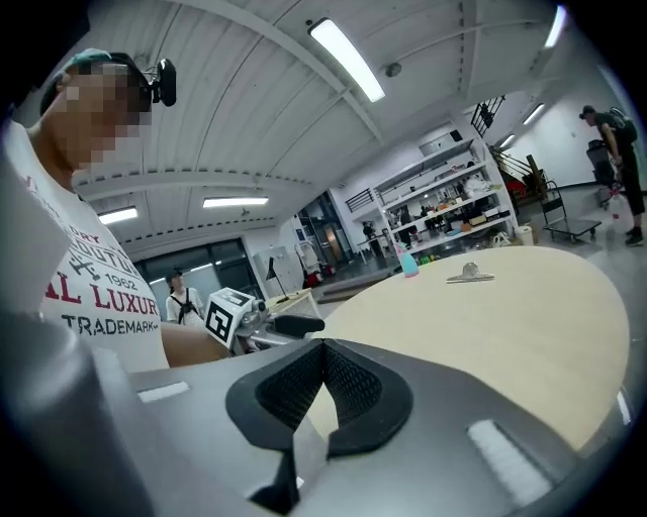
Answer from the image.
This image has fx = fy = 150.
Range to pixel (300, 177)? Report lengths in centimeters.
The camera is 299.6cm from pixel (300, 177).
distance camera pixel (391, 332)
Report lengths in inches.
About 15.3in.
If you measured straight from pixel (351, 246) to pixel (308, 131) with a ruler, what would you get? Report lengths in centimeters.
My estimate is 397.8cm.
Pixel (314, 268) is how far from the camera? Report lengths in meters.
Around 4.859m.
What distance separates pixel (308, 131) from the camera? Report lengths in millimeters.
It's about 1870mm away.
